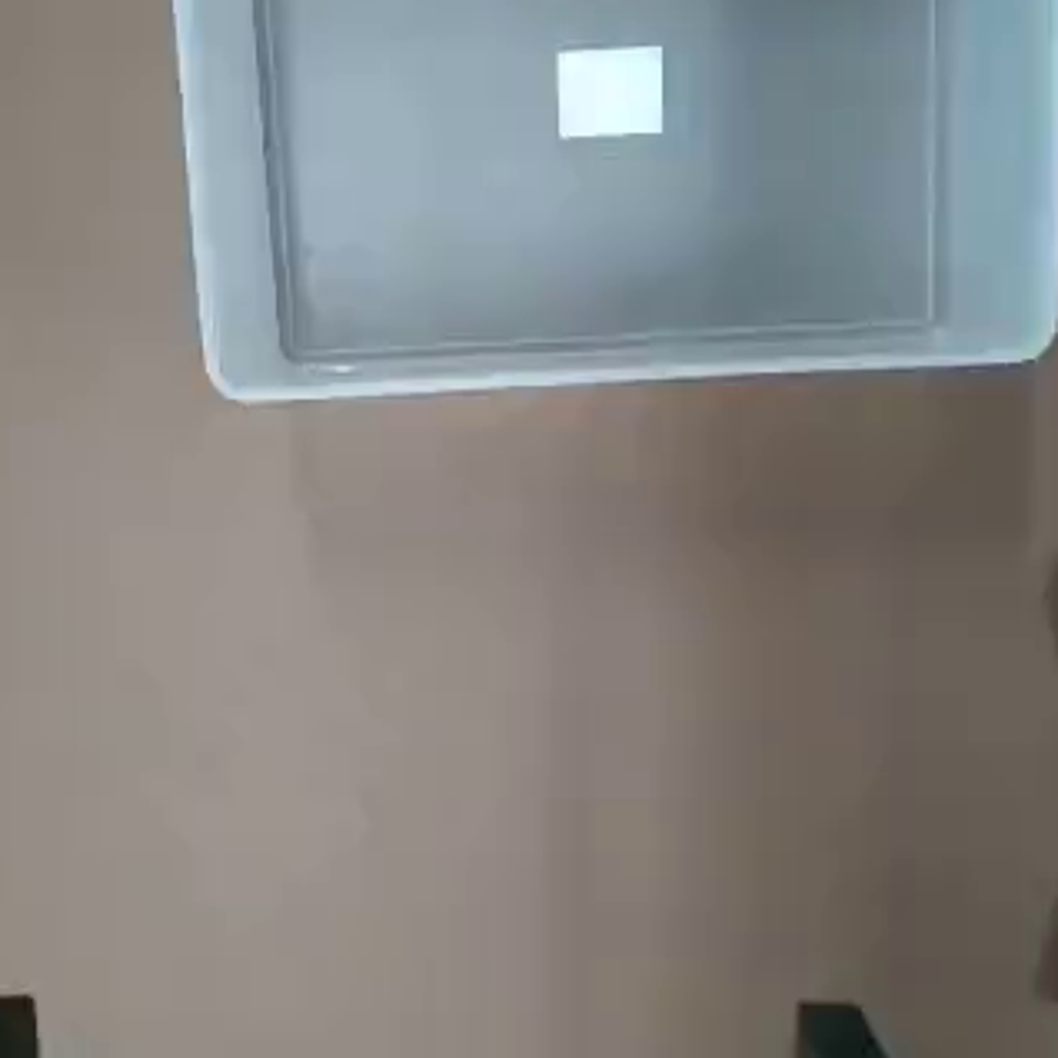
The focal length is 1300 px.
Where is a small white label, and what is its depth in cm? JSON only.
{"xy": [610, 88], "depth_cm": 56.3}
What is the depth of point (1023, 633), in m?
0.603
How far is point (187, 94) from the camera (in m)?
0.474
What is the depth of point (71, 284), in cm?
58.0
